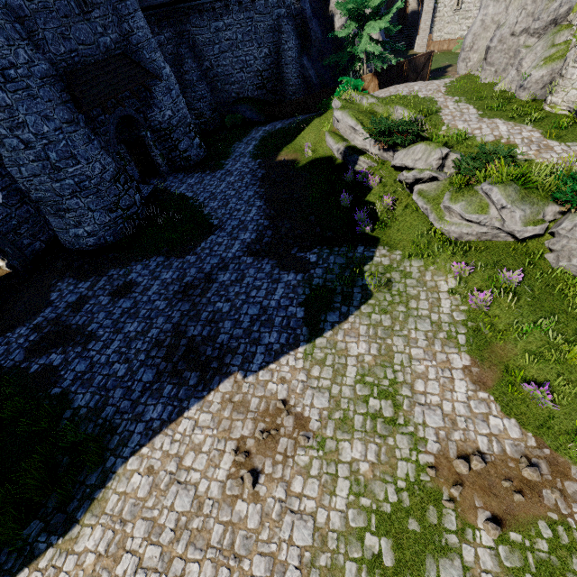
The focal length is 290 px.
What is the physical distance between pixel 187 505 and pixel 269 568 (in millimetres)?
2164

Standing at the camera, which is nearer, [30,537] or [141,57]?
[30,537]

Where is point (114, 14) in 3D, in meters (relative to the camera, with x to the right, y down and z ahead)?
(-9.00, -14.12, 14.89)

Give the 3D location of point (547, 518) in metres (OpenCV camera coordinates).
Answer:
(5.05, 4.48, 5.62)

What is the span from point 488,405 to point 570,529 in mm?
2394

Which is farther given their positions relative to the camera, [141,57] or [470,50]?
[470,50]

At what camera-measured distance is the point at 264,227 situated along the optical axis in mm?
13984

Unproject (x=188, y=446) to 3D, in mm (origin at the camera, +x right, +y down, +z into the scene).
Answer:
(-2559, 4064, 7410)

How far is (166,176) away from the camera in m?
19.4

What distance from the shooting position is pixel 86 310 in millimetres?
11789

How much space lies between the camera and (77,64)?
13219mm

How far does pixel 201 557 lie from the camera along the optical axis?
5.89m

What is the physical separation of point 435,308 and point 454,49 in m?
39.5

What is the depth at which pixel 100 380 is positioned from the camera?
9469 mm

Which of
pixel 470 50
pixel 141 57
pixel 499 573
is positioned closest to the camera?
pixel 499 573

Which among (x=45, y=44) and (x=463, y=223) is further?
(x=45, y=44)

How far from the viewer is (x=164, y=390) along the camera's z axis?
862 centimetres

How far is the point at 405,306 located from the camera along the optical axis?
369 inches

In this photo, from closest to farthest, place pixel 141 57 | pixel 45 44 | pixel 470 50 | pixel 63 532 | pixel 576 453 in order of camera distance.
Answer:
pixel 576 453, pixel 63 532, pixel 45 44, pixel 141 57, pixel 470 50

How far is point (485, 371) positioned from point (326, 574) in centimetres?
595

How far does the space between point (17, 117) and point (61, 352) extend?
920 cm

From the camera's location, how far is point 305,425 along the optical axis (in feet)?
24.1

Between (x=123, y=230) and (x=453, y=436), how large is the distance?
16.4 m
